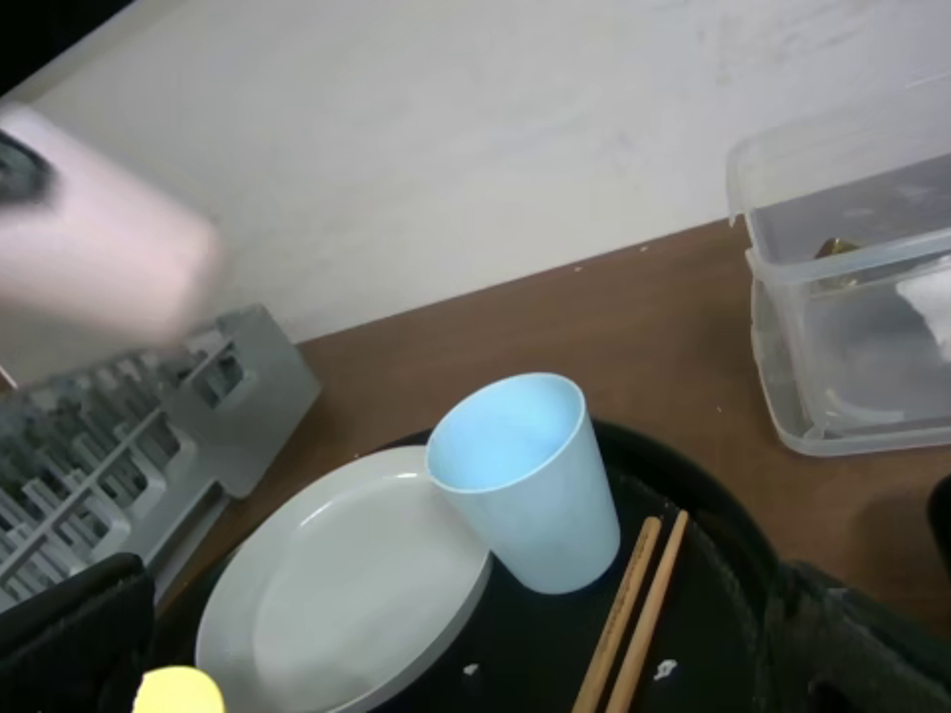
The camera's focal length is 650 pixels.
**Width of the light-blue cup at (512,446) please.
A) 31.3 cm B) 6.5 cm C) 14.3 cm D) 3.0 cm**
B) 6.5 cm

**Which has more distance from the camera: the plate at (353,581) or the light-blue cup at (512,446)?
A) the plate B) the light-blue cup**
A) the plate

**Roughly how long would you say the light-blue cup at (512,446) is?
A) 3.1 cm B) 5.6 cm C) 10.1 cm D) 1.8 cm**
C) 10.1 cm

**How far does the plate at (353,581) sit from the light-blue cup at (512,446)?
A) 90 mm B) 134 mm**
B) 134 mm

